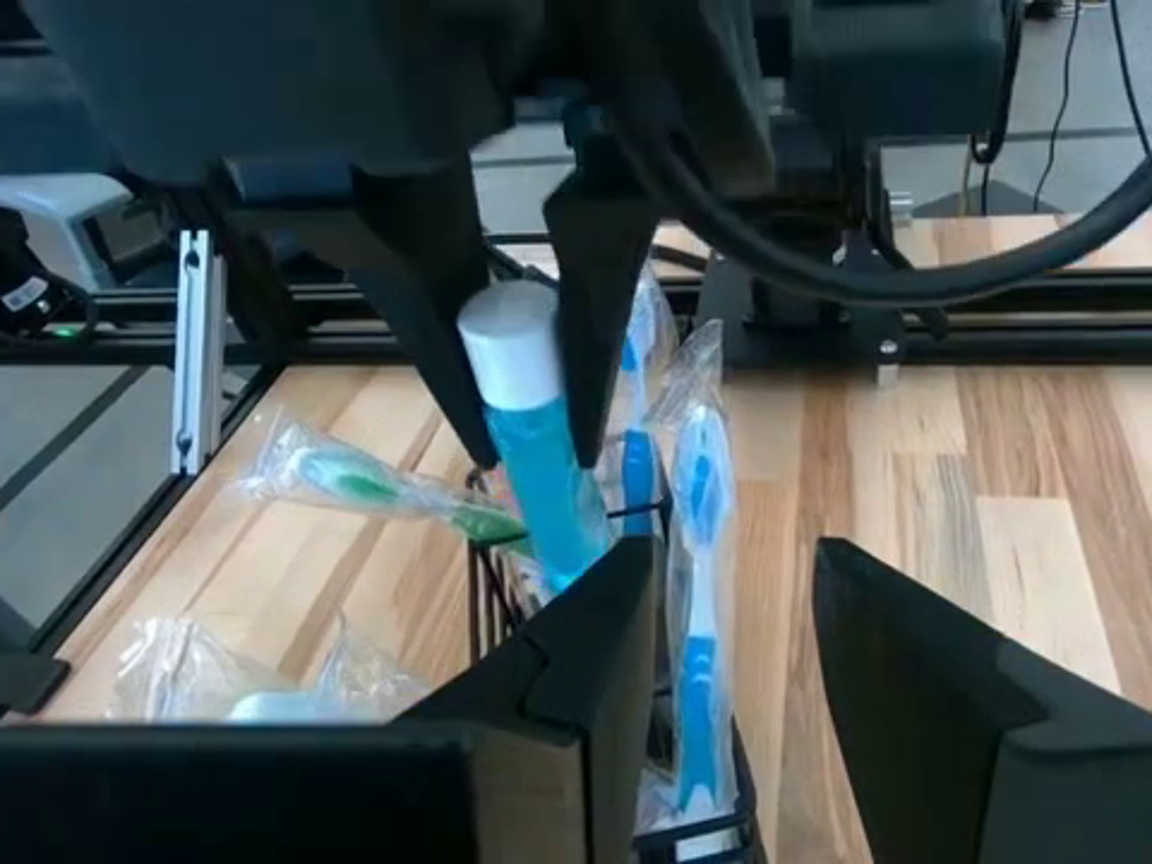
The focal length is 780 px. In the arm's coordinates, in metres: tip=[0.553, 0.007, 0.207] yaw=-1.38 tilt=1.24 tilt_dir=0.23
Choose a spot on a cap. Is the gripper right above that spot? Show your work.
Cap: at (510, 344)
Spot straight below the gripper: below the image
Offset right in the image ≈ -0.043 m
Offset up in the image ≈ 0.064 m
Image right, in the arm's axes = (cos(yaw), sin(yaw)) = (cos(-1.38), sin(-1.38)) = (0.190, -0.982)
Image up, in the arm's axes = (-sin(yaw), cos(yaw)) = (0.982, 0.190)
Move = offset right × image right + offset up × image up = -0.043 × (0.190, -0.982) + 0.064 × (0.982, 0.190) = (0.055, 0.054) m
New position = tip + move = (0.553, 0.007) + (0.055, 0.054) = (0.608, 0.061) m
Distance to move = √(0.055² + 0.054²) = 0.077 m
Lined up (within 0.02 m)? 0.077 ≥ 0.02, so no
